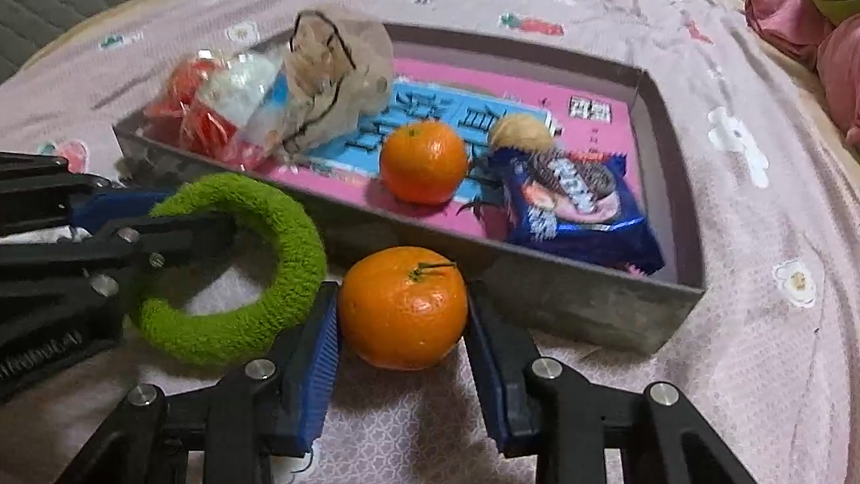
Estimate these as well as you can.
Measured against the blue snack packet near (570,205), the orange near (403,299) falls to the left in the image.
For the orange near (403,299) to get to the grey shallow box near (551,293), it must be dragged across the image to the right.
